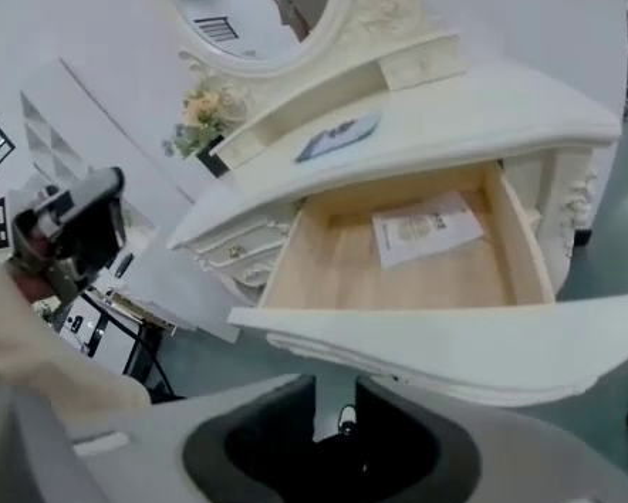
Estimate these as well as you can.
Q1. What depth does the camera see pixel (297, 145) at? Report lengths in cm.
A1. 47 centimeters

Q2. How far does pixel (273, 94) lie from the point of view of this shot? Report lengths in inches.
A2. 23 inches

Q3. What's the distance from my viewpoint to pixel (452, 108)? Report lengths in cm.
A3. 24 centimeters

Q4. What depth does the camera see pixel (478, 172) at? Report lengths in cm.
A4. 28 centimeters

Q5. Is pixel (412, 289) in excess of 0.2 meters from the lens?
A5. yes

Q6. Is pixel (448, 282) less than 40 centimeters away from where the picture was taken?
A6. yes

